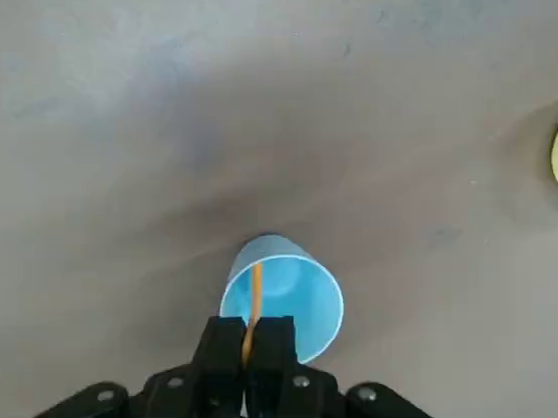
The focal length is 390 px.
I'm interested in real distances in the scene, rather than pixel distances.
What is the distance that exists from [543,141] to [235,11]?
0.27 meters

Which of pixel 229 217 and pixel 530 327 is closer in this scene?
pixel 229 217

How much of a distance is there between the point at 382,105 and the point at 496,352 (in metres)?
0.30

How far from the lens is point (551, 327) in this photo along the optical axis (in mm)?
404

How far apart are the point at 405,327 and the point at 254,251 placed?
18.8cm

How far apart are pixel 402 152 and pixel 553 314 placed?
0.26m

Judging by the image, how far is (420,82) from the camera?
0.29m

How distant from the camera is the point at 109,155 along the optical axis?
0.27 m

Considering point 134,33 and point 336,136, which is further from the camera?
point 336,136

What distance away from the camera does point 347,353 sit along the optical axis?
0.37 metres

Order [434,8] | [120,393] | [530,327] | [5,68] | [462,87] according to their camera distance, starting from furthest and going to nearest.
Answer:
[530,327] > [462,87] > [434,8] > [5,68] > [120,393]

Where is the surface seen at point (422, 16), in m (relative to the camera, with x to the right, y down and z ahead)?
(0.101, -0.136, 0.274)

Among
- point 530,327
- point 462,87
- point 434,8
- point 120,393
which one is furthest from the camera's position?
point 530,327

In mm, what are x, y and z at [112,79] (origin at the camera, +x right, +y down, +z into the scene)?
(-108, -84, 252)

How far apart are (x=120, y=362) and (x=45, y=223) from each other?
0.14 m

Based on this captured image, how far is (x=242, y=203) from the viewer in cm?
29.7

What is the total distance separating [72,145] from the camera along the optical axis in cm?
26.0

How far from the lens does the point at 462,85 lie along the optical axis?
297mm

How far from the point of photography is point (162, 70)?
0.838ft

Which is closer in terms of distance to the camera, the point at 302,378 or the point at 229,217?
the point at 302,378

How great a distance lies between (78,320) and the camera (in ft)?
1.00

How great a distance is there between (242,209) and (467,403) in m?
0.34

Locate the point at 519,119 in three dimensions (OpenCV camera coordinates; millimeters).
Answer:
(195, -73, 315)
